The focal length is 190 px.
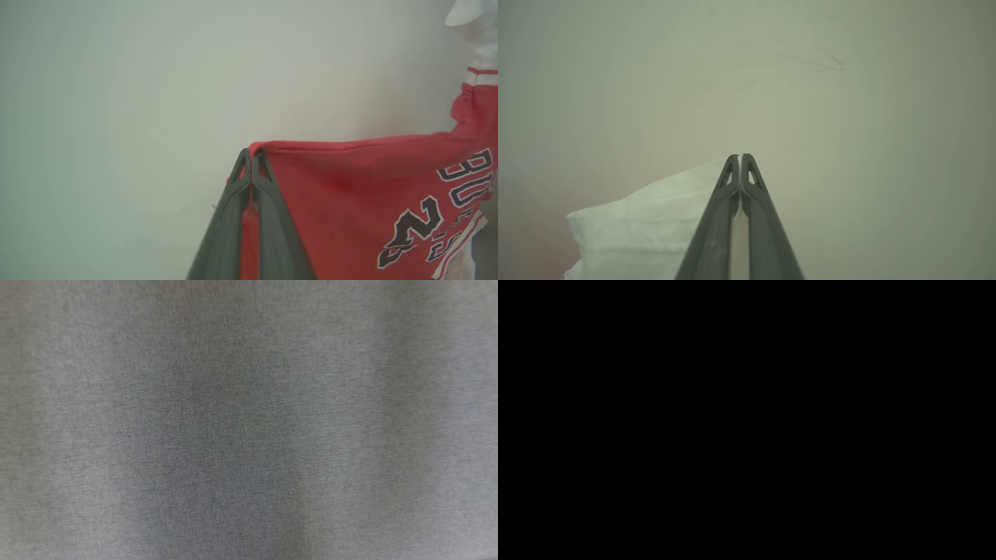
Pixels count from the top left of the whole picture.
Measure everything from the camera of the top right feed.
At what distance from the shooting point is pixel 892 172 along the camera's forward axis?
0.270 m

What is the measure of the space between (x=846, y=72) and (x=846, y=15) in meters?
0.089

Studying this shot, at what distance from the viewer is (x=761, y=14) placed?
0.288 m

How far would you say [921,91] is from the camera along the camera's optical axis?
272 millimetres

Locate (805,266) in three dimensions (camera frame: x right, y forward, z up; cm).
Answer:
(8.5, 27.5, -16.5)

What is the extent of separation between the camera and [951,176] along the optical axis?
0.269m

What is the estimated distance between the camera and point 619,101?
0.268m

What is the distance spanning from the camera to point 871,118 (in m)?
0.275

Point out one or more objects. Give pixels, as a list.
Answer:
- garment (653, 218)

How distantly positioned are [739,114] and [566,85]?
0.849 feet

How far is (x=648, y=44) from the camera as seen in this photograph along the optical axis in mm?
280

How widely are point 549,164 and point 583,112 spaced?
92 mm

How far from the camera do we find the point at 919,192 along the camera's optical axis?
0.882 ft

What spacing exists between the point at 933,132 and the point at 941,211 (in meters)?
0.117

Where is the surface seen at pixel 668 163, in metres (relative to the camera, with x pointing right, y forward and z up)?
(-0.111, 0.265, -0.013)
